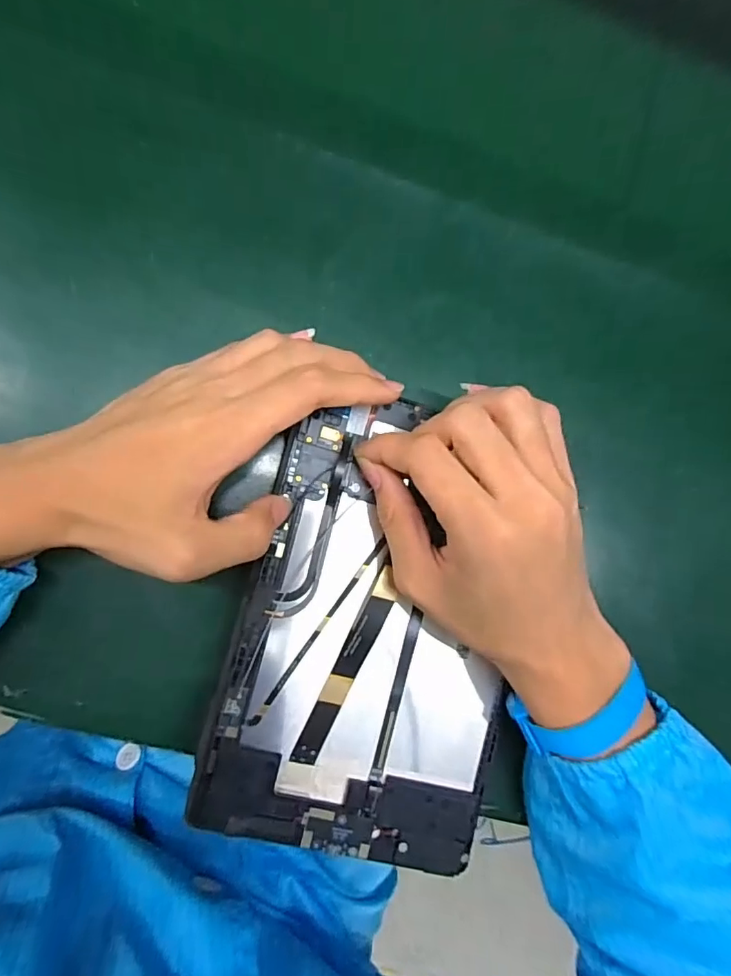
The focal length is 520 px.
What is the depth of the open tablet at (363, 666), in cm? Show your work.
Endpoints: (406, 394), (369, 859)
Physical span ≈ 25.1 cm
Apparent span = √((406 − 369)² + (859 − 394)²) = 466 px
Depth = focal length × physical span / apparent span = 520 × 25.1 / 466 = 28.0 cm
